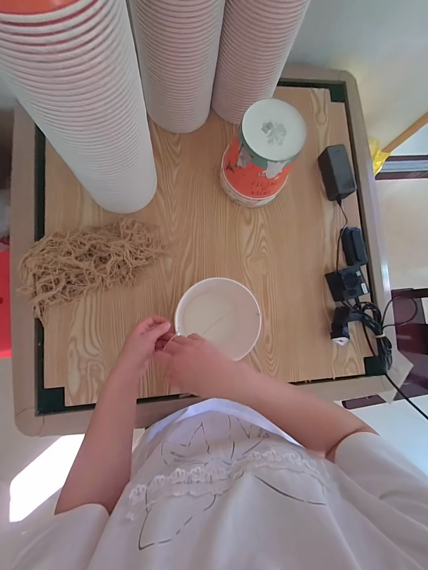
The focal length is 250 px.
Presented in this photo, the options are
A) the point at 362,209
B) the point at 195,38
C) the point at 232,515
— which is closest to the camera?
the point at 232,515

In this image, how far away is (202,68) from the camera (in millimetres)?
531

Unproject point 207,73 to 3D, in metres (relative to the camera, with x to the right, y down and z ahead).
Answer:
(-0.014, -0.459, 0.546)

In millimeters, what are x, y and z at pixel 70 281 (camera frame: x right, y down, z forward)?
(-313, -8, 549)

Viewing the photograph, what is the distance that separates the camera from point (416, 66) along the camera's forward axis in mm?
1004

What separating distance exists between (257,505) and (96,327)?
0.469m

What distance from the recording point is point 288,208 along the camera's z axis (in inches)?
26.31

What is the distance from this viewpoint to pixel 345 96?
0.727 meters

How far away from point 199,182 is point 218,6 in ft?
0.997

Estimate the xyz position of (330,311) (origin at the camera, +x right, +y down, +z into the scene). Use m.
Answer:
(0.301, 0.068, 0.652)

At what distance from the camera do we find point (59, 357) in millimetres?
555

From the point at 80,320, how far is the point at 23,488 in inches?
48.38

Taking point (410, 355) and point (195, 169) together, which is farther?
point (410, 355)

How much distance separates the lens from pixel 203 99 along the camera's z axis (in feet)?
1.975

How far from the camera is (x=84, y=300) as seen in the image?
57.2cm

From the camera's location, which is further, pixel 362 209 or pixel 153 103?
pixel 362 209

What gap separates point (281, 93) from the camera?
0.714 m

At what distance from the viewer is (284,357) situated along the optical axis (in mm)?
624

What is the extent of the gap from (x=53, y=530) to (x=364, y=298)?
740 mm

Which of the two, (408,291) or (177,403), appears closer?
(177,403)

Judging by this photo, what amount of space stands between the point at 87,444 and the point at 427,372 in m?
1.318

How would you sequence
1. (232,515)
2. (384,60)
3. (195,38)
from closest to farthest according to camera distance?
(232,515) → (195,38) → (384,60)

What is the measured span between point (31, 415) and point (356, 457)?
2.035ft
